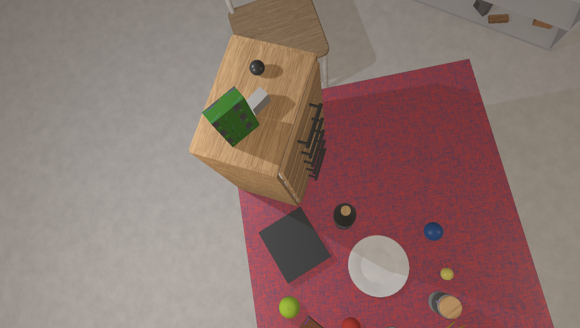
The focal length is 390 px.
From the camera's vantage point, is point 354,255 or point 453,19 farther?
point 453,19

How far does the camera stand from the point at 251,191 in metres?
1.507

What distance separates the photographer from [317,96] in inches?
45.66

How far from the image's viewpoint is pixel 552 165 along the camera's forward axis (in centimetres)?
213.0

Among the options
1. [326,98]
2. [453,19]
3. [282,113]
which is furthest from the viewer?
[453,19]

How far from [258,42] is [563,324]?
204.4 centimetres

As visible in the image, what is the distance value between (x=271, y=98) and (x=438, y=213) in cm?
82.2

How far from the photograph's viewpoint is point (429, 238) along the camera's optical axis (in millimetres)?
1386

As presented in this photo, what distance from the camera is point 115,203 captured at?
2.360 meters

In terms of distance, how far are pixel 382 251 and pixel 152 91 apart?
5.924 feet

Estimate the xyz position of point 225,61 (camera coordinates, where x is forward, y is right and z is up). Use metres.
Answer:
(1.045, -0.173, 0.273)

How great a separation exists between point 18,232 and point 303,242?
1.959 meters

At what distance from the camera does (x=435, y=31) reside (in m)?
2.386

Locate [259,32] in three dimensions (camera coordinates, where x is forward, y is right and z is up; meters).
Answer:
(1.998, -0.156, 0.673)

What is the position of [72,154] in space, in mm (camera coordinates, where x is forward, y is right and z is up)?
(2469, -1372, 63)

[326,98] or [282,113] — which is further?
[326,98]

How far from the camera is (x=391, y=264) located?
55.81 inches

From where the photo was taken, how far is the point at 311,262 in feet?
4.665

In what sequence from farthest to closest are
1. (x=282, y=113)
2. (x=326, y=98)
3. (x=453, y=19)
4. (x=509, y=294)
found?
(x=453, y=19)
(x=326, y=98)
(x=509, y=294)
(x=282, y=113)

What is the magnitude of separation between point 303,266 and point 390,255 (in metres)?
0.322

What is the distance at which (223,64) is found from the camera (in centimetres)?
104.4

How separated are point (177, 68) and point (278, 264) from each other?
1.623m
